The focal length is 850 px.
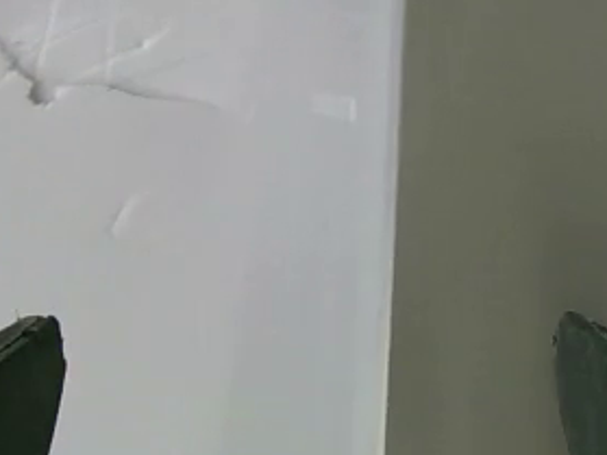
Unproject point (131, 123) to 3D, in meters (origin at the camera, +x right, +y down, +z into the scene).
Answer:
(-0.065, -0.039, 0.321)

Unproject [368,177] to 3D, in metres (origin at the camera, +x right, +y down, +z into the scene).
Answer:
(0.027, -0.021, 0.356)

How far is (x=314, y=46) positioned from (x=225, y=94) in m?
0.047

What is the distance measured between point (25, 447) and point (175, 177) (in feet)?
0.673

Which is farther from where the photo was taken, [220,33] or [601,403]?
[220,33]

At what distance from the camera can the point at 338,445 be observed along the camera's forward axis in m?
0.352

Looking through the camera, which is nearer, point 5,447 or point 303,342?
point 5,447

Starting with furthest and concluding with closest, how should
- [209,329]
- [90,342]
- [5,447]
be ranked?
[209,329]
[90,342]
[5,447]

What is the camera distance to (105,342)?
31.0cm

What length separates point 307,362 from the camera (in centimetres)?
34.8

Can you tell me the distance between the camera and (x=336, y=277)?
35.3cm

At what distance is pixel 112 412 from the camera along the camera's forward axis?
1.013ft

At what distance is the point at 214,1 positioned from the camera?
0.342m

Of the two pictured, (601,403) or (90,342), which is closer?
(601,403)

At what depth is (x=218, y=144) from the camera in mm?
338

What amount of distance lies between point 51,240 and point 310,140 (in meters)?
0.114

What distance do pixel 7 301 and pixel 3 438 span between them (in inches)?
7.17

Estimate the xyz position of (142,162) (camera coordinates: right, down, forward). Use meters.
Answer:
(-0.061, -0.025, 0.322)

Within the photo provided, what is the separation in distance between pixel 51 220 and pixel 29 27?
70 mm

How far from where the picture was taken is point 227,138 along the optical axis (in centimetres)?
34.0

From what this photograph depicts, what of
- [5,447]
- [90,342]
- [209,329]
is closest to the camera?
[5,447]

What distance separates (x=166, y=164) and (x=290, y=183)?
0.175ft

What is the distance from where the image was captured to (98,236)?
1.023 ft
